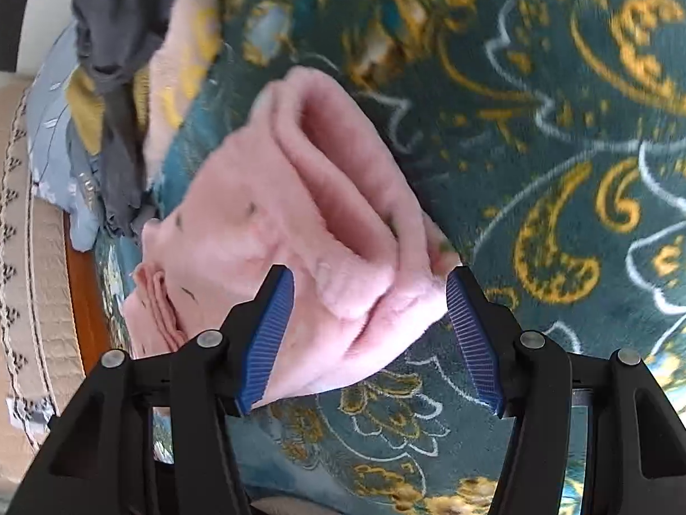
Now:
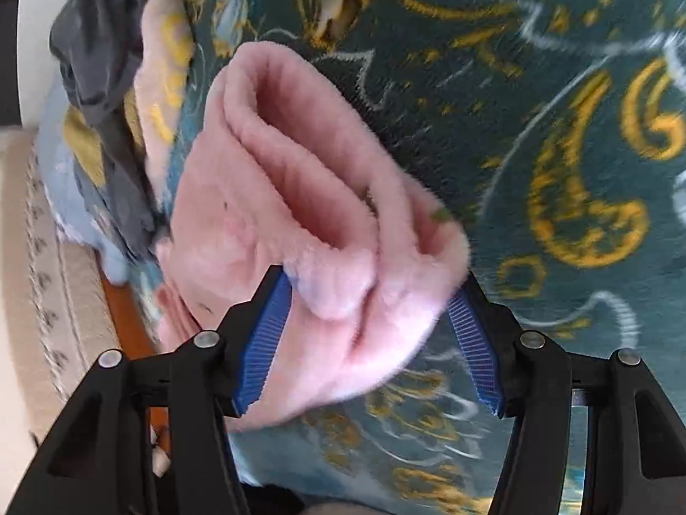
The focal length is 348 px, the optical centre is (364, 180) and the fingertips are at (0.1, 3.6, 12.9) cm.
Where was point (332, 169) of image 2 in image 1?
[364, 195]
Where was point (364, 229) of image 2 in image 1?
[388, 249]
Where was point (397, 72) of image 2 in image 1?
[427, 125]
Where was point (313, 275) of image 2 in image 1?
[343, 280]
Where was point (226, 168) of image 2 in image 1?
[275, 178]
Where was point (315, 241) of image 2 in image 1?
[348, 252]
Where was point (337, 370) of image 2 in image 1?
[332, 366]
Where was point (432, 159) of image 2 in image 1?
[443, 200]
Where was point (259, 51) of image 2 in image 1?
[310, 78]
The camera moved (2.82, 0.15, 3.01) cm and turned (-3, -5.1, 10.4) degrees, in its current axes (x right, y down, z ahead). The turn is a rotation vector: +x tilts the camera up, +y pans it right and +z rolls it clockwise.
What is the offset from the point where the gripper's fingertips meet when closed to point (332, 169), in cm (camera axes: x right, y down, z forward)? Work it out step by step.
Match in image 1: (364, 195)
Lens distortion: small
Corrected for the turn = (364, 195) rotated by (3, 5.1, -10.4) degrees = (396, 174)
Shift in x = 396 - 332 = 64 px
Pixels from centre = 396 - 364 = 32 px
Depth = (focal length * move right - pixels from centre * move ahead) / shift = (348 * 2.82 - 32 * 3.01) / 64 = (981.36 - 96.32) / 64 = 885.04 / 64 = 13.8 cm
Right of the camera = (x - centre x) * depth / focal length = (332 - 364) * 13.8 / 348 = -1.3 cm
Down from the camera = (y - centre y) * depth / focal length = (169 - 180) * 13.8 / 348 = -0.4 cm
Offset = (right, down, depth) - fingertips = (-1.3, -0.4, 13.8) - (0.1, 3.6, 12.9) = (-1.4, -4.0, 0.9) cm
Between the fingers? no
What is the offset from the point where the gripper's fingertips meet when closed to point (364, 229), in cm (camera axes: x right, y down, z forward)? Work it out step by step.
Match in image 1: (388, 249)
Lens distortion: small
Corrected for the turn = (388, 249) rotated by (3, 5.1, -10.4) degrees = (429, 223)
Shift in x = 429 - 364 = 65 px
Pixels from centre = 429 - 364 = 65 px
Depth = (focal length * move right - pixels from centre * move ahead) / shift = (348 * 2.82 - 65 * 3.01) / 65 = (981.36 - 195.65) / 65 = 785.71 / 65 = 12.1 cm
Right of the camera = (x - centre x) * depth / focal length = (364 - 364) * 12.1 / 348 = 0.0 cm
Down from the camera = (y - centre y) * depth / focal length = (229 - 180) * 12.1 / 348 = 1.7 cm
Offset = (right, down, depth) - fingertips = (0.0, 1.7, 12.1) - (0.1, 3.6, 12.9) = (-0.1, -1.9, -0.8) cm
Between the fingers? no
